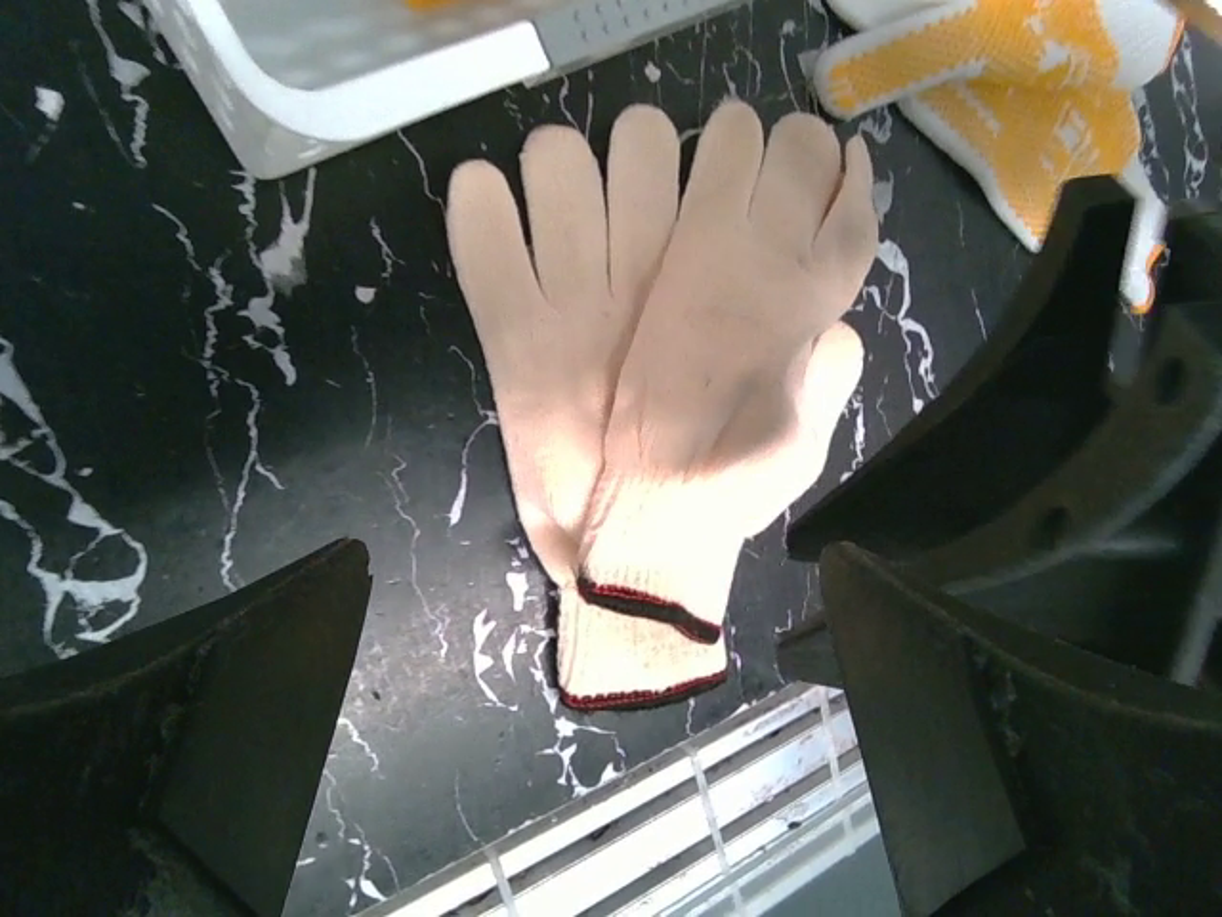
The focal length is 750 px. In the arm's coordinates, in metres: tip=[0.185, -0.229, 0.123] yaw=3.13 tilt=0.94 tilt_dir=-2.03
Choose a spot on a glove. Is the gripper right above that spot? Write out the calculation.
Glove: at (722, 411)
Going straight down, the gripper lands at: (423, 505)
Error right in the picture ≈ 0.092 m
Error up in the picture ≈ 0.031 m
Picture right, in the arm's axes = (cos(yaw), sin(yaw)) = (cos(3.13), sin(3.13)) = (-1.000, 0.012)
Picture up, in the arm's axes = (-sin(yaw), cos(yaw)) = (-0.012, -1.000)
Move = error right × picture right + error up × picture up = 0.092 × (-1.000, 0.012) + 0.031 × (-0.012, -1.000) = (-0.092, -0.030) m
Target = tip + move = (0.185, -0.229) + (-0.092, -0.030) = (0.093, -0.259) m
Length of the move = √((-0.092)² + (-0.030)²) = 0.097 m
Lined up (within 0.02 m)? 0.097 ≥ 0.02, so no
